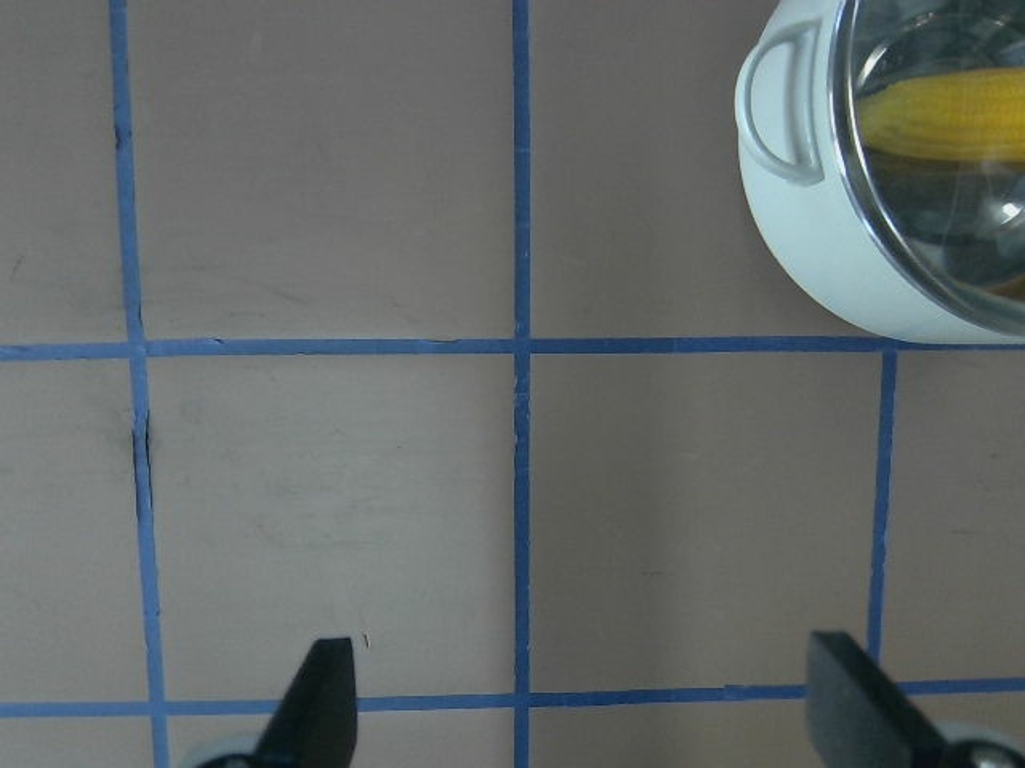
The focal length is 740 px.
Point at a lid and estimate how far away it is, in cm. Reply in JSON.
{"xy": [926, 84], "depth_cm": 38.5}
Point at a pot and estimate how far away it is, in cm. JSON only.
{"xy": [894, 223], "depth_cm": 33.9}
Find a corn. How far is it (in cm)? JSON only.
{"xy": [963, 116], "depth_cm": 38.0}
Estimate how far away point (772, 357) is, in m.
0.478
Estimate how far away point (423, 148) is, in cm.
45.5
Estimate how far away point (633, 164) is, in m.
0.461
